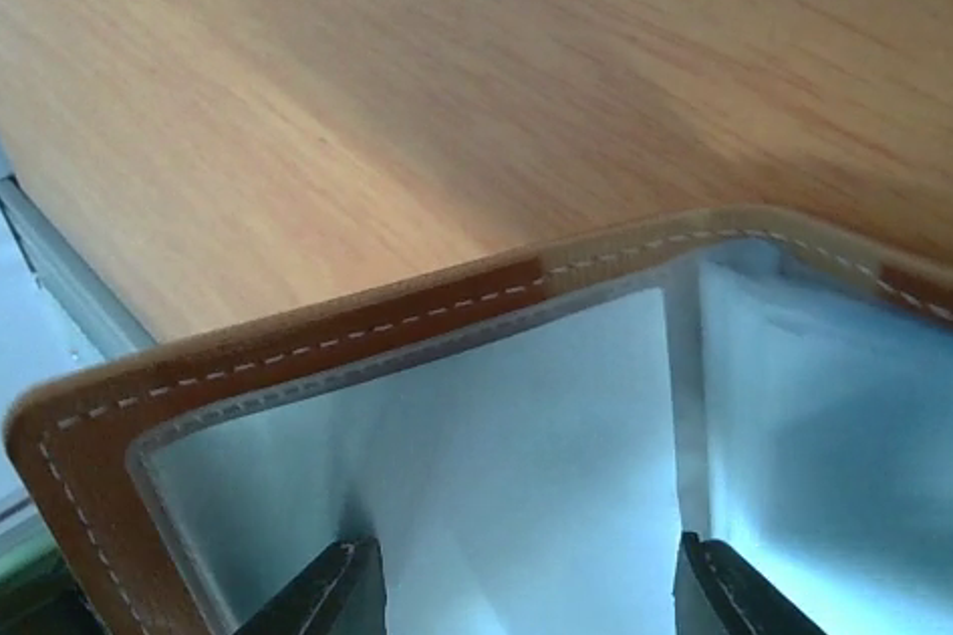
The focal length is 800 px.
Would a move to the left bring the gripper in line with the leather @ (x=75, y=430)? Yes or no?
yes
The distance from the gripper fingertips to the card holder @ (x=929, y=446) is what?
about 0.05 m
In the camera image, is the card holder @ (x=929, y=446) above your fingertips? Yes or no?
yes
